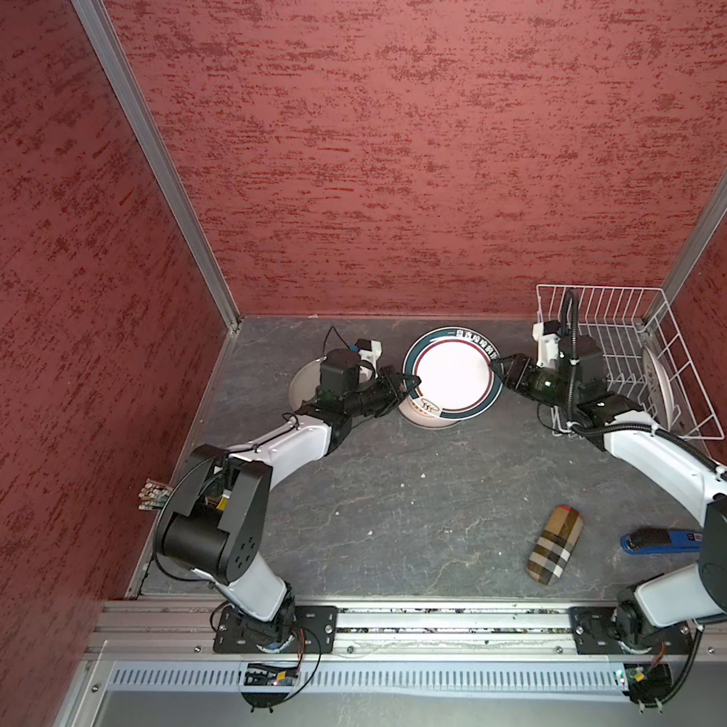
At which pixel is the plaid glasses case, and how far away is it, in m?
(554, 544), 0.818 m
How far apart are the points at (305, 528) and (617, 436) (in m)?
0.609
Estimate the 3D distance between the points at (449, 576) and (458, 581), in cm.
1.9
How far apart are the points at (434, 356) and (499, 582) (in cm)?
44.6
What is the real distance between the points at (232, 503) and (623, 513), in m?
0.767
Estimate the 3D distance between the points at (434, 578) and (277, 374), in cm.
61.9
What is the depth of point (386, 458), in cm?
97.0
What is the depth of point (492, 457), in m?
0.974
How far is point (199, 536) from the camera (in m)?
0.460
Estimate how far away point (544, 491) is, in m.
0.922
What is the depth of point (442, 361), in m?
0.920
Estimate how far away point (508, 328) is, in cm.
124.1
